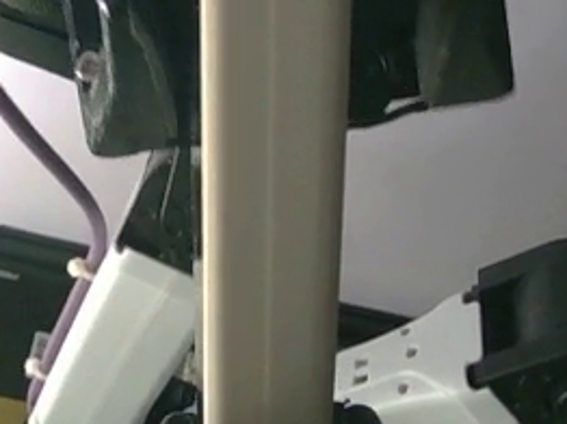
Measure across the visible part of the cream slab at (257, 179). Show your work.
Actual span ≈ 1.2 cm
Opposite edges: (204, 180), (343, 178)
Apparent span = √((343 - 204)² + (180 - 178)²) = 139 px
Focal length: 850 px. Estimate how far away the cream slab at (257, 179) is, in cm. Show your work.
Distance from the camera = focal length · actual span / apparent span = 850 · 1.2 / 139 = 7.3 cm
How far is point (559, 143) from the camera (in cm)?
69.0
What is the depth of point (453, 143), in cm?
70.6
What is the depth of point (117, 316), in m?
0.369
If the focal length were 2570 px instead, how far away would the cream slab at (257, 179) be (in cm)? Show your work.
Distance from the camera = focal length · actual span / apparent span = 2570 · 1.2 / 139 = 22.2 cm
